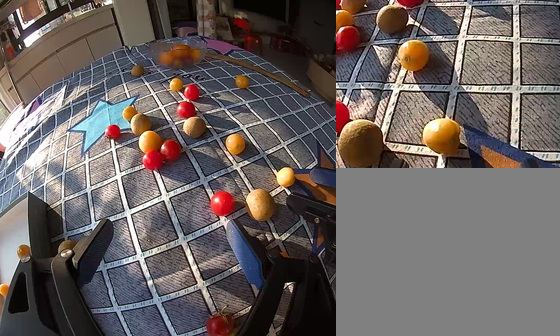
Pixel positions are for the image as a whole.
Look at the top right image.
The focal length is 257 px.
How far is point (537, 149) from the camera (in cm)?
13.5
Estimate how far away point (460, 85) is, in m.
0.164
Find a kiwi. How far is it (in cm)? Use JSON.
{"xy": [360, 143], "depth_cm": 12.7}
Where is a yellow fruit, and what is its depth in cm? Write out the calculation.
Location: (442, 136)
Edge pixels: (422, 135), (459, 138)
Size in the image = √((459 − 422)² + (138 − 135)²) = 37 px
Physical size ≈ 2.0 cm
Distance from the camera = focal length × physical size ÷ size in the image = 257 × 2.0 ÷ 37 = 13.9 cm
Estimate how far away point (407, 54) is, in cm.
16.5
